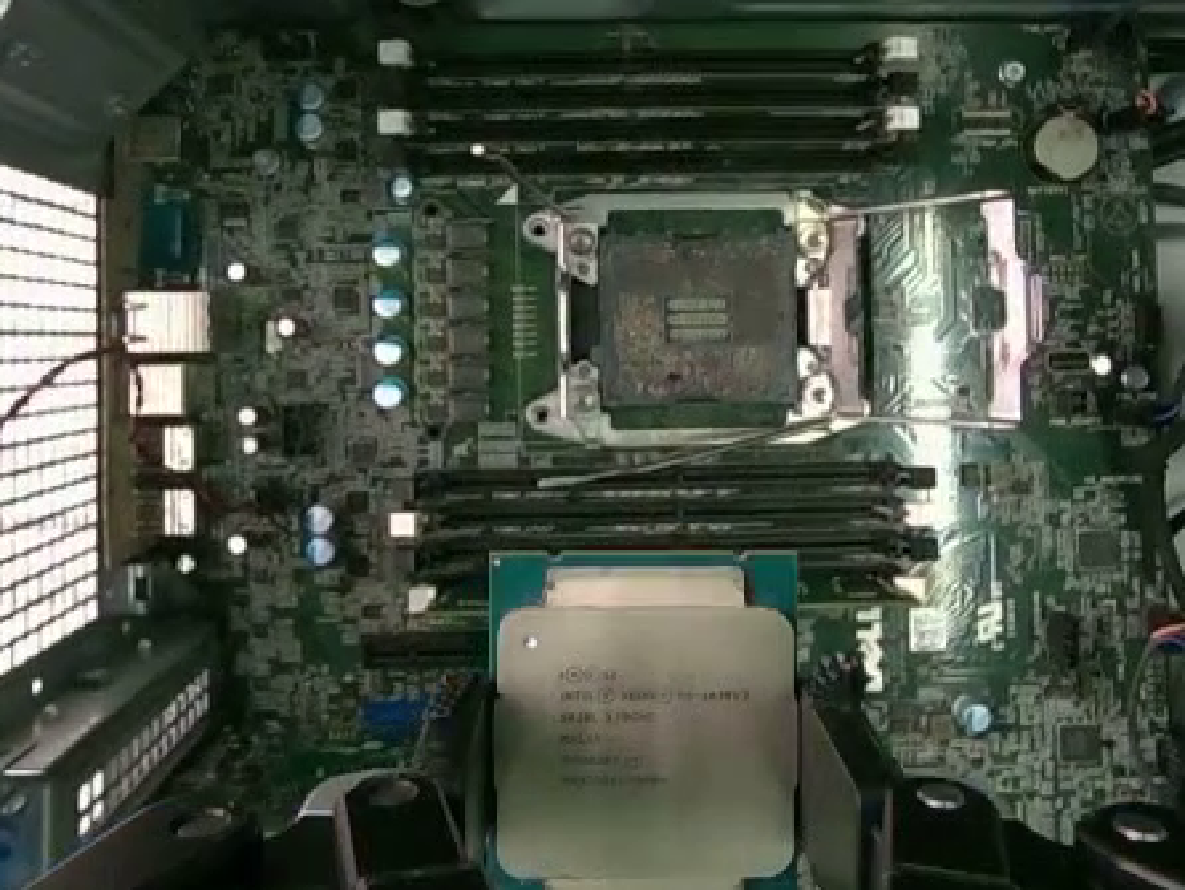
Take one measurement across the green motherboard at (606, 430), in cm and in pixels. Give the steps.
True size ≈ 28.4 cm
Endpoints: (197, 430), (1135, 430)
Size in the image = 1135 - 197 = 938 px
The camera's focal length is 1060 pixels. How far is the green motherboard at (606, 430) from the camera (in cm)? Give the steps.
Depth = focal length * true size / size in the image = 1060 * 28.4 / 938 = 32.1 cm
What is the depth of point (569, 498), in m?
0.315
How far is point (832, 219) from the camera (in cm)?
31.7
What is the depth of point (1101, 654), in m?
0.319
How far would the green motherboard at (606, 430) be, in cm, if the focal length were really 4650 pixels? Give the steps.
Depth = focal length * true size / size in the image = 4650 * 28.4 / 938 = 140.8 cm
